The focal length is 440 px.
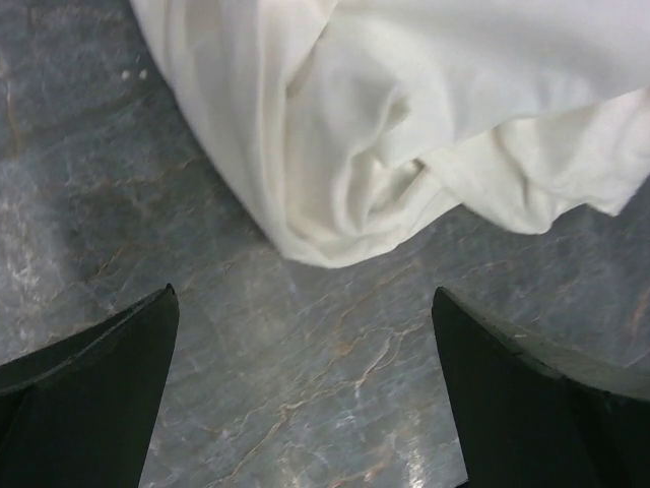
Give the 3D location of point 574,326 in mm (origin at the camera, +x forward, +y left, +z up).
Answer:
(350, -196, -65)

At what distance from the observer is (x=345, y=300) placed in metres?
0.250

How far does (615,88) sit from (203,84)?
18.9cm

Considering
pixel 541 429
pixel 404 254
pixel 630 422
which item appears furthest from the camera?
pixel 404 254

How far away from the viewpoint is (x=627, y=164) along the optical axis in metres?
0.257

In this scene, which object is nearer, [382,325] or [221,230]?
[221,230]

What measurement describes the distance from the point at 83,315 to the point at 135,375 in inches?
3.90

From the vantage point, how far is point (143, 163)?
0.630 ft

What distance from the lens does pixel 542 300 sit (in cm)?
32.8

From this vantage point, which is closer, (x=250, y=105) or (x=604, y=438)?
(x=604, y=438)

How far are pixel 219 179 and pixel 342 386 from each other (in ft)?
0.455

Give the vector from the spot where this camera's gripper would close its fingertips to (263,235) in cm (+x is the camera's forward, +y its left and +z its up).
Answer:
(7.3, 2.4, 2.3)

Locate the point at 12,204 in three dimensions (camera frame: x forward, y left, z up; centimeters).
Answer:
(17.2, 12.6, 1.6)

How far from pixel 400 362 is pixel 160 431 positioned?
144 mm

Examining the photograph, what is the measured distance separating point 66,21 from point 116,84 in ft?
0.094

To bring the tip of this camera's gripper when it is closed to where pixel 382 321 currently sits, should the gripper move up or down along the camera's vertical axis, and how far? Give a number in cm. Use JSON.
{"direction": "down", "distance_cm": 2.7}

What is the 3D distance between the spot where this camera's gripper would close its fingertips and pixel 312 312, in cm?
9.4

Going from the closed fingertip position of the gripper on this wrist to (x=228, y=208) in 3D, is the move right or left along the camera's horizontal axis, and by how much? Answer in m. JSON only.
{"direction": "left", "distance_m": 0.040}

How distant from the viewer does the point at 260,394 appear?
9.23 inches

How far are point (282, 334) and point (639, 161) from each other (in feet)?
0.746

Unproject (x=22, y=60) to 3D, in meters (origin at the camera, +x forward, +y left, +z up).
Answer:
(0.167, 0.119, 0.072)

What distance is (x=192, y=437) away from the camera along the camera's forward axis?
0.220 m

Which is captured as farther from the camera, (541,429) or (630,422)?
(541,429)

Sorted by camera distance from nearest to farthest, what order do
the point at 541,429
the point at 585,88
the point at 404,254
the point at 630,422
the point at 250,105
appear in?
the point at 630,422
the point at 541,429
the point at 250,105
the point at 585,88
the point at 404,254

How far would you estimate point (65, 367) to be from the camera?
8.1 centimetres

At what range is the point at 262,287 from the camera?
0.741 ft

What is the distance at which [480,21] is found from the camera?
193 millimetres
